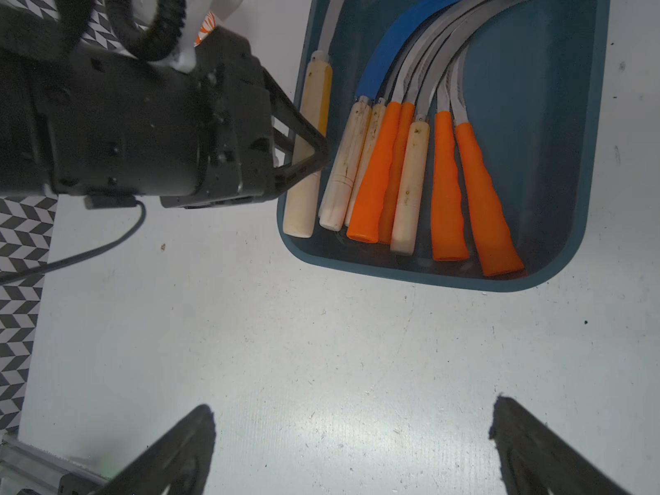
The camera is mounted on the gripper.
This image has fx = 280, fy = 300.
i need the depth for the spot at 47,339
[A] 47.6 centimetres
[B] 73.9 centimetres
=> A
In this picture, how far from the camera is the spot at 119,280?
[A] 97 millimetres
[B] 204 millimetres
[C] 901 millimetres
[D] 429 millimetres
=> D
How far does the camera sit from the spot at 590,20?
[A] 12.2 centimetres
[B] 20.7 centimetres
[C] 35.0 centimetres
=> B
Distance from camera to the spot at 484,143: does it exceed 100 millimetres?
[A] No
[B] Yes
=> B
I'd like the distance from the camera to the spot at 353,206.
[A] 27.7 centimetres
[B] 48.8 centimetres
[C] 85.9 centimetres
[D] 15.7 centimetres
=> A
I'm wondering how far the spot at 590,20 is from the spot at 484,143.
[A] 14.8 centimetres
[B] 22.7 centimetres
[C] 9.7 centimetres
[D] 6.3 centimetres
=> C
